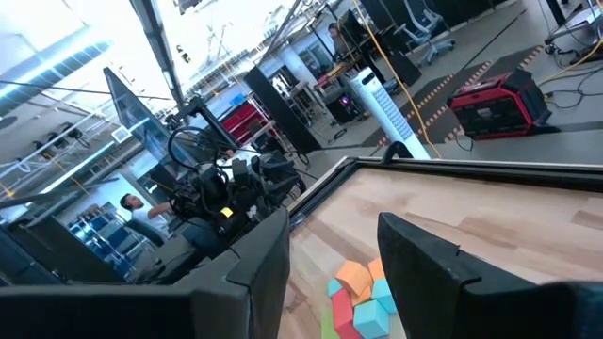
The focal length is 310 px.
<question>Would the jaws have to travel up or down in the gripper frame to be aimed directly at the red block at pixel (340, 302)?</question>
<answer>down</answer>
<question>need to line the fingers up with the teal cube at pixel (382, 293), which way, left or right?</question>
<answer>right</answer>
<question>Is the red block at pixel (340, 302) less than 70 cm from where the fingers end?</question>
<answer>yep</answer>
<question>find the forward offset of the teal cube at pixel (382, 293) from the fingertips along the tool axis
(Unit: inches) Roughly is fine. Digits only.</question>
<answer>8</answer>
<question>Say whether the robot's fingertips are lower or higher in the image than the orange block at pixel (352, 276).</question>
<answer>higher</answer>
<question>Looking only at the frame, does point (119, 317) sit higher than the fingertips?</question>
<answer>nope</answer>
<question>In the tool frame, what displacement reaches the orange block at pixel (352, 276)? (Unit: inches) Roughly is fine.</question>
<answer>2 to the right; 8 down; 9 forward</answer>
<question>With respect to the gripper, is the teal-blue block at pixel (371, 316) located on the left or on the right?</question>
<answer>right</answer>
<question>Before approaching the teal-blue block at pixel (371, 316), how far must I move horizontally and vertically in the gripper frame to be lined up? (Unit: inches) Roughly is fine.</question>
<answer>3 to the right; 9 down</answer>
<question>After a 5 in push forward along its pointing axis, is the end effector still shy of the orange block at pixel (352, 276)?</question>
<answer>yep</answer>
